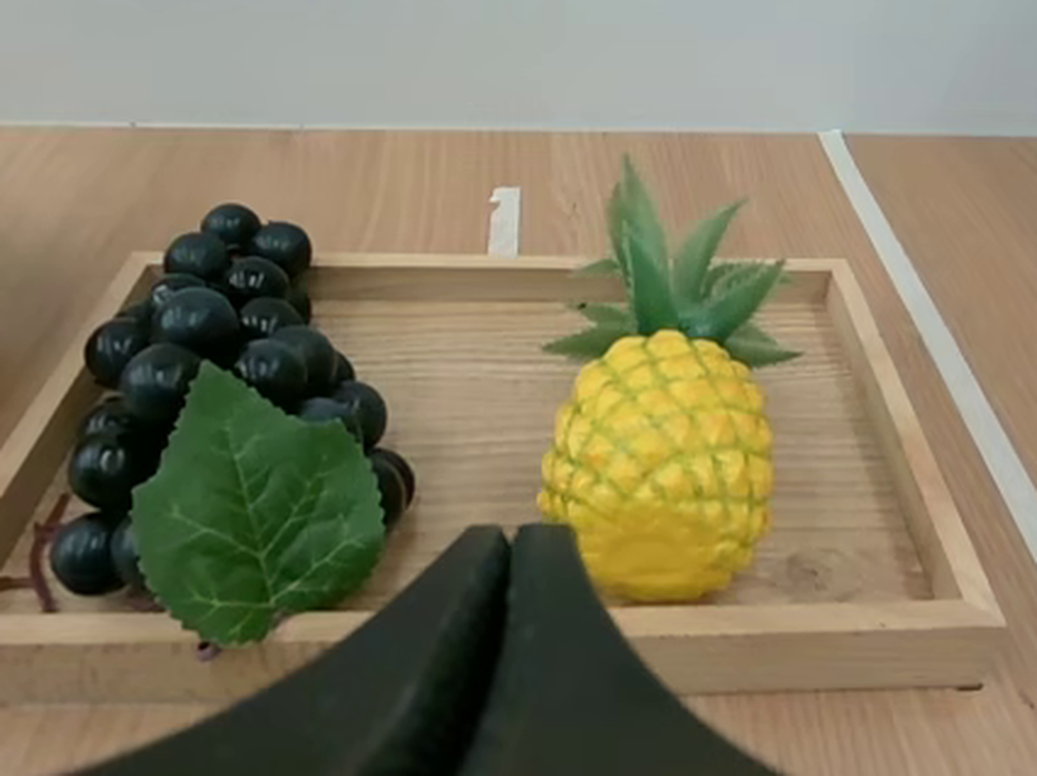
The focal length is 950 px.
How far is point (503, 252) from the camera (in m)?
0.392
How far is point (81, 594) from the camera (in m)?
0.225
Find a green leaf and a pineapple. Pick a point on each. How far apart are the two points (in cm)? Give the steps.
Green leaf: at (259, 503), depth ≈ 21.5 cm
Pineapple: at (657, 457), depth ≈ 21.8 cm
Difference in the image plane ≈ 9.1 cm
Depth difference = 21.8 − 21.5 = 0.3 cm
Total distance = √(difference in the image plane² + depth difference²) = √(9.1² + 0.3²) = 9.1 cm
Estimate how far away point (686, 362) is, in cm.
23.7
